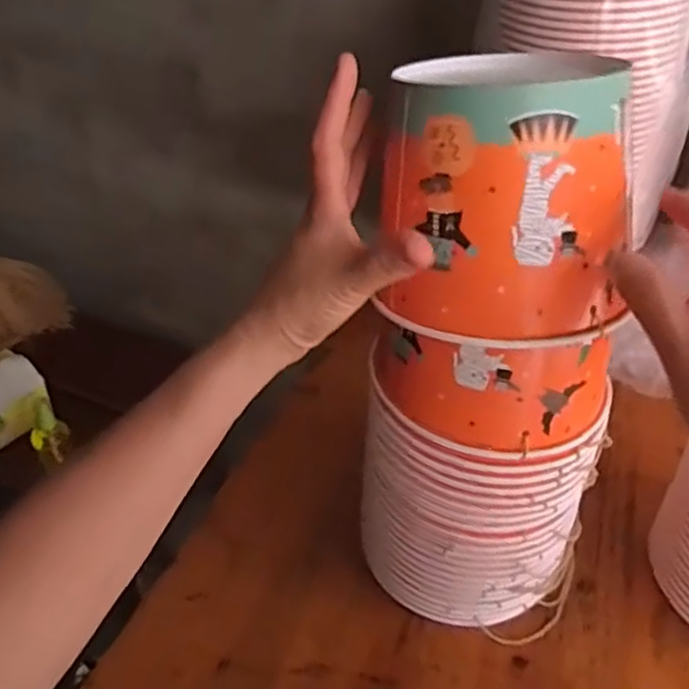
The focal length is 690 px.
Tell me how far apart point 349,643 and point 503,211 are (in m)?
0.36

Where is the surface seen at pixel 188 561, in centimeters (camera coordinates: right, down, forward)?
(-13.1, 17.9, 58.3)

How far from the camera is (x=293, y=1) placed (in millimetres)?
841

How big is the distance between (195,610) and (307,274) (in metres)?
0.33

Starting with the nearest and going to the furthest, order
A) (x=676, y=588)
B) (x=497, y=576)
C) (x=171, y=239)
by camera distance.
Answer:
(x=497, y=576)
(x=676, y=588)
(x=171, y=239)

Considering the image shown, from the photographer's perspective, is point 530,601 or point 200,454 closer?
point 200,454

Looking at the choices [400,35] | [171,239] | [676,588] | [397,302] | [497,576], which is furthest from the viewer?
[171,239]

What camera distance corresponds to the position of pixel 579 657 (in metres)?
0.52

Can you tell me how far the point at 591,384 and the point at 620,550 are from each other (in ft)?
0.78

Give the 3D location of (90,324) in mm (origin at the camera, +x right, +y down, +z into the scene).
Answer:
(-418, -34, 1117)

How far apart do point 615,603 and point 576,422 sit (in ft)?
0.70

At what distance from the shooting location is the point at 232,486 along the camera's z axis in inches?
26.17

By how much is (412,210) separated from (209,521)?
14.47 inches

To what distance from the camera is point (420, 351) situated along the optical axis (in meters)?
0.42

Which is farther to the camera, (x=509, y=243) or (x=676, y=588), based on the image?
(x=676, y=588)

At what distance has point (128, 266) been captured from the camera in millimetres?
1082

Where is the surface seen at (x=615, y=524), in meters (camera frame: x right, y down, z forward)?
(0.232, 0.153, 0.618)

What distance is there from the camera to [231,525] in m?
0.62

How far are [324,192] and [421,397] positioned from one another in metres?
0.15

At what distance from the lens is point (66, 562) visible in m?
0.32

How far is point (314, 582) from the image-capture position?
0.58m

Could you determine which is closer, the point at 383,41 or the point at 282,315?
the point at 282,315

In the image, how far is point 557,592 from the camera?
0.57 m
